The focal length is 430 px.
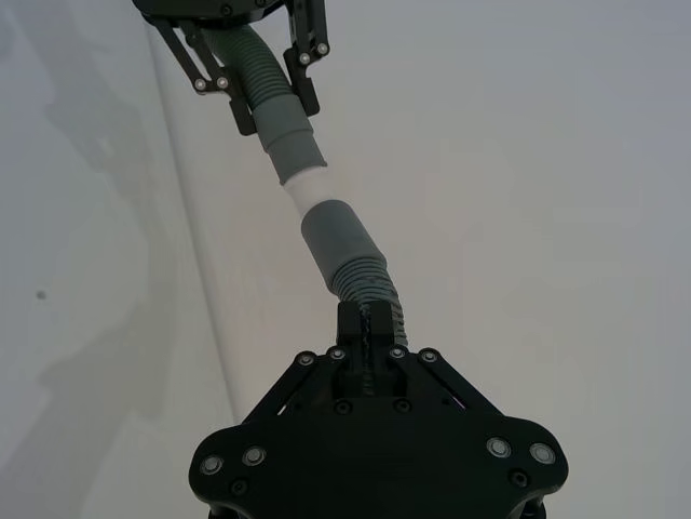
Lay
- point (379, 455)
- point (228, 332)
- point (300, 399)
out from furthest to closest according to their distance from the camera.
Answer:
point (228, 332) → point (300, 399) → point (379, 455)

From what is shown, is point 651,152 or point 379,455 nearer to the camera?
point 379,455

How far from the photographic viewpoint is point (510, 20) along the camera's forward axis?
0.44 metres

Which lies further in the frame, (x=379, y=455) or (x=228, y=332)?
(x=228, y=332)

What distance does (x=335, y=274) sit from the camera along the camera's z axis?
0.17m

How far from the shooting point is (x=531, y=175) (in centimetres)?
42.1

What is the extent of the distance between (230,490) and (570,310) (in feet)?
1.25

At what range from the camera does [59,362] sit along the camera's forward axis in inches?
9.41

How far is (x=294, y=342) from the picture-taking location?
435mm

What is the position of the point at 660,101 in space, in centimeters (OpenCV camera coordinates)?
(31.4, -15.9, 42.1)

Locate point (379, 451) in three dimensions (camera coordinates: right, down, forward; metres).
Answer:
(0.008, 0.046, 0.102)

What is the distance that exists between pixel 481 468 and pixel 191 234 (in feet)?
1.09

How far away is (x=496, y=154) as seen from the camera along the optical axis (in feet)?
1.39

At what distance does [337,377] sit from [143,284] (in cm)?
22.2

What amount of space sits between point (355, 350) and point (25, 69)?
302 millimetres

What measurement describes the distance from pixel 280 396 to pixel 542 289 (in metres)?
0.34

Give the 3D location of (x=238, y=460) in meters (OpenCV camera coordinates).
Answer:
(-0.026, 0.047, 0.100)

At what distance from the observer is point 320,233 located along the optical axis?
0.18 meters

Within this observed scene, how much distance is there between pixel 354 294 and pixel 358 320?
13mm

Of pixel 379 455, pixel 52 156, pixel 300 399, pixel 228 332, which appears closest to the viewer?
pixel 379 455

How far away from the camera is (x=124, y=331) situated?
0.28 metres

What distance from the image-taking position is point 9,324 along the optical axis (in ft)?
0.73

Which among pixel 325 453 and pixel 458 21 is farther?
pixel 458 21
